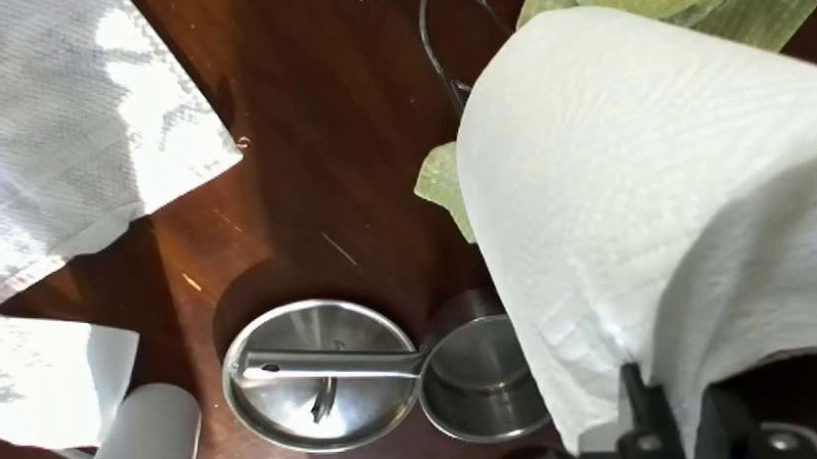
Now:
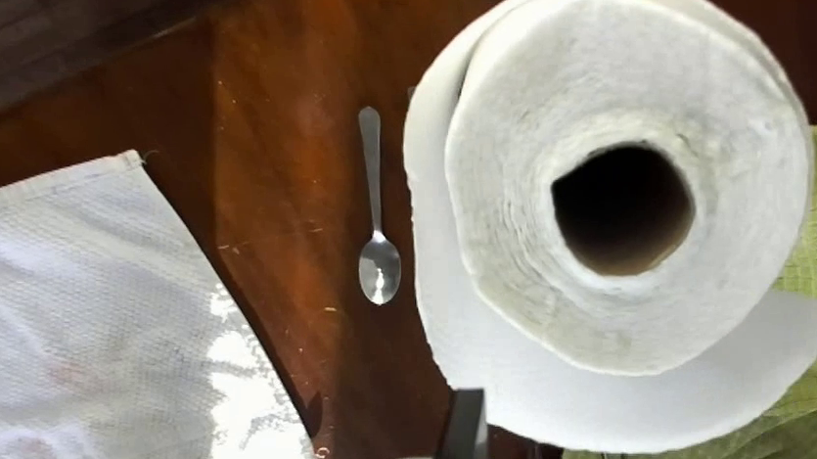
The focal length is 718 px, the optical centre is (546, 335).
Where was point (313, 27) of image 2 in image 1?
out of view
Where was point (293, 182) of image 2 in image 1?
out of view
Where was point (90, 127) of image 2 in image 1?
out of view
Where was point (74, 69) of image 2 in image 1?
out of view
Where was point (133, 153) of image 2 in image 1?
out of view
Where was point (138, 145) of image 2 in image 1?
out of view
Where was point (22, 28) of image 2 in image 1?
out of view
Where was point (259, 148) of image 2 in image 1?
out of view
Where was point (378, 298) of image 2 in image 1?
out of view
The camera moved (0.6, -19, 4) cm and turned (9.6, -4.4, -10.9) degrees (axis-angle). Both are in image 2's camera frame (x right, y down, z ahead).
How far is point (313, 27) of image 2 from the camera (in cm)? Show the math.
Same point in image 1: out of view, so can't triangulate
Depth by eye ≈ 45.4 cm
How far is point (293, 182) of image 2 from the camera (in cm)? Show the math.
Same point in image 1: out of view, so can't triangulate
Depth by eye ≈ 49.3 cm
